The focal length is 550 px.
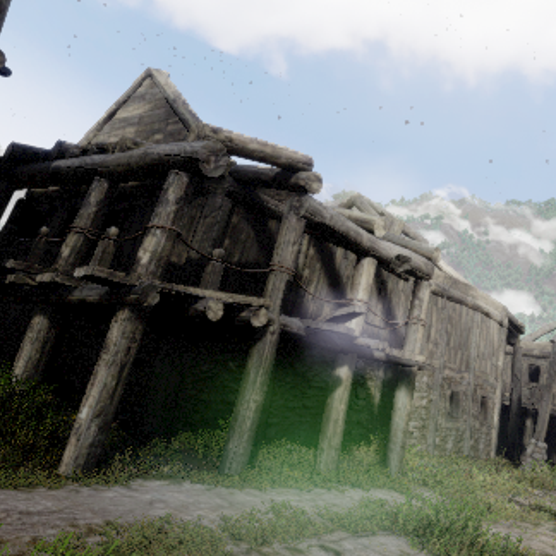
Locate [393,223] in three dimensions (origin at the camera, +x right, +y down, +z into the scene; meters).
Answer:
(3.54, -1.64, 16.02)

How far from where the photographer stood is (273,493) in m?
7.90

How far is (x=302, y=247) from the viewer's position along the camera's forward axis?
42.6 ft

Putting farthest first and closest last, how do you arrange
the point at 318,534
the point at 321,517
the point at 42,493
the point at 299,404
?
the point at 299,404
the point at 321,517
the point at 318,534
the point at 42,493

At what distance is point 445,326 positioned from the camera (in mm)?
17586

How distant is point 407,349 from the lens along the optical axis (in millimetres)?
12615

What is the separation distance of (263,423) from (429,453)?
290 inches

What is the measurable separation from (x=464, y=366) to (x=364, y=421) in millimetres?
5932

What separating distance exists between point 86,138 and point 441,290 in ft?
39.0

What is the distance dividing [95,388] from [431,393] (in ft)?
39.8

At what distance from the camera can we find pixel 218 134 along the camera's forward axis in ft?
29.4

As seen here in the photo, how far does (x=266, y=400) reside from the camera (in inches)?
486

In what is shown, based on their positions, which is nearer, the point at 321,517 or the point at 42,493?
the point at 42,493

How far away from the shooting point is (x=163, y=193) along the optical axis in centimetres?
849

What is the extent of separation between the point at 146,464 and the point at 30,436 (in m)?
1.59

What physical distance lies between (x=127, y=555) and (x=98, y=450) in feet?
9.07

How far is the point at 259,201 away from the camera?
12.1m

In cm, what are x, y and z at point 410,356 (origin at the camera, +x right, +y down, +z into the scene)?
(296, 169, 1176)

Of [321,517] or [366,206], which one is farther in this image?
[366,206]

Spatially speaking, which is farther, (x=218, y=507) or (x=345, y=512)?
(x=345, y=512)

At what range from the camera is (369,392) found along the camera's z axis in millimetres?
15033

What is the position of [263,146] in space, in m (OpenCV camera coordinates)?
(-0.18, -2.31, 9.63)

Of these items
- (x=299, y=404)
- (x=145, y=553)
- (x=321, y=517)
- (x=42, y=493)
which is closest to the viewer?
(x=145, y=553)
